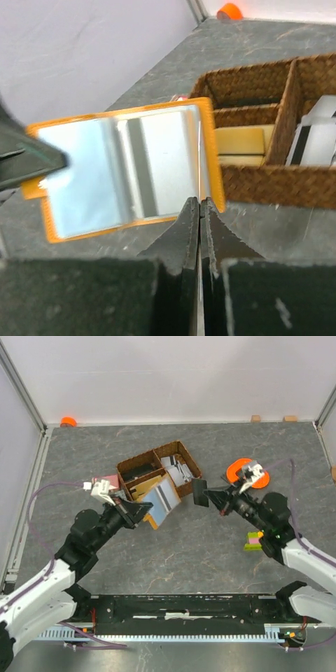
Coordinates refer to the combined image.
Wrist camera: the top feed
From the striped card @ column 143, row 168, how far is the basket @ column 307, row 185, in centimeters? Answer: 17.3
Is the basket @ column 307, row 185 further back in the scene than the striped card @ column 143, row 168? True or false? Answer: True
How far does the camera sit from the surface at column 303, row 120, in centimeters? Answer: 40.7
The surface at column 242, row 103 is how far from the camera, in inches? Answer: 19.5
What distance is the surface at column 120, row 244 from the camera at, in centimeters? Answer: 45.3
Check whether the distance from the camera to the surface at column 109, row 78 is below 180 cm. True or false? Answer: True
